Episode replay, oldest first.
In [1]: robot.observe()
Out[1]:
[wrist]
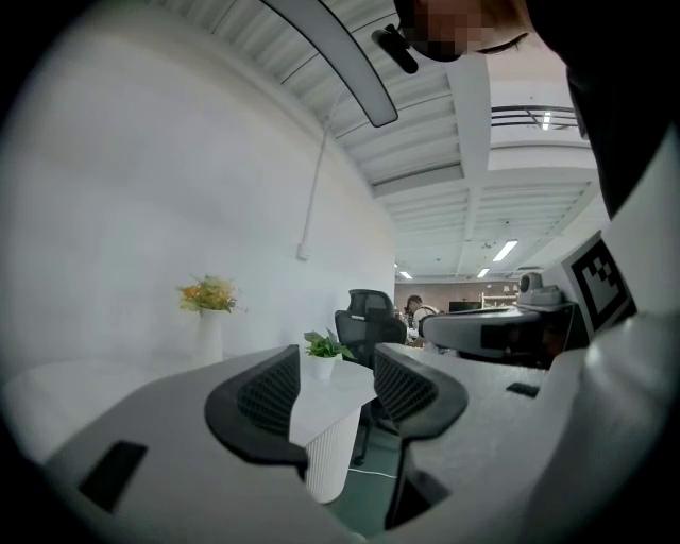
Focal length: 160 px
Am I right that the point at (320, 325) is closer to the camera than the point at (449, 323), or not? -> nope
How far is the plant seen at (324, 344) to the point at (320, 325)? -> 20.8 inches
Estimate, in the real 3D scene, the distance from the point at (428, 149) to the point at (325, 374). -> 85.5 inches
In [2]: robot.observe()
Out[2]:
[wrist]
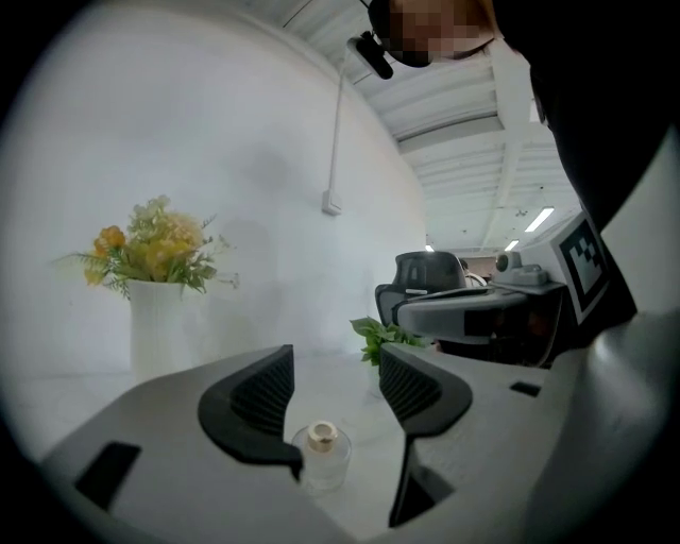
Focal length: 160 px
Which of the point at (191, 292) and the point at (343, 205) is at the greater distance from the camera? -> the point at (343, 205)
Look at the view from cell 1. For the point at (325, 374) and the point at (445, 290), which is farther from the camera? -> the point at (445, 290)
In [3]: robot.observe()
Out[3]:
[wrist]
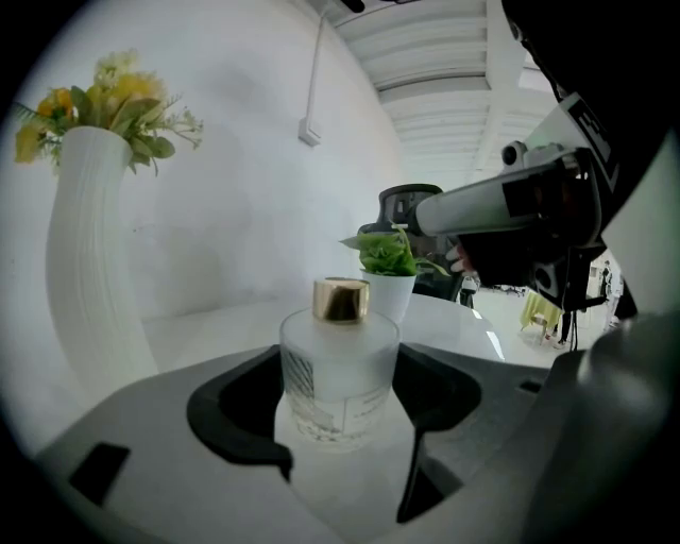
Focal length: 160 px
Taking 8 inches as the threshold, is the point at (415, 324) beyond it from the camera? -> yep
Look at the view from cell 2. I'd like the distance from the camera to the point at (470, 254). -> 201.0 inches
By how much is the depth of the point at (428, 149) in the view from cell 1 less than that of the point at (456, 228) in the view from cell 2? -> 95.7 inches
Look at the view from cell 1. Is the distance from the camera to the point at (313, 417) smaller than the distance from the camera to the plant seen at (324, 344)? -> yep
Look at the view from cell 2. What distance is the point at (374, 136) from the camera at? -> 39.8 inches
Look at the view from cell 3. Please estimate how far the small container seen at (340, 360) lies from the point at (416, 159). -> 151.0 inches
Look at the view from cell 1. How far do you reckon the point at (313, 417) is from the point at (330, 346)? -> 10.6 inches
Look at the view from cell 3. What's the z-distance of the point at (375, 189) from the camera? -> 46.9 inches
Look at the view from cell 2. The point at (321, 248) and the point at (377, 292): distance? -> 15.4 inches
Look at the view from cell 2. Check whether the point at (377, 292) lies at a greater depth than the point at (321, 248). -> yep
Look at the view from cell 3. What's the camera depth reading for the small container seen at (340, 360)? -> 2.3 inches
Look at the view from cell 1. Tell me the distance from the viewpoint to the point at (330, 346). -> 22.6 inches
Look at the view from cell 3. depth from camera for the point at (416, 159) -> 107.1 inches
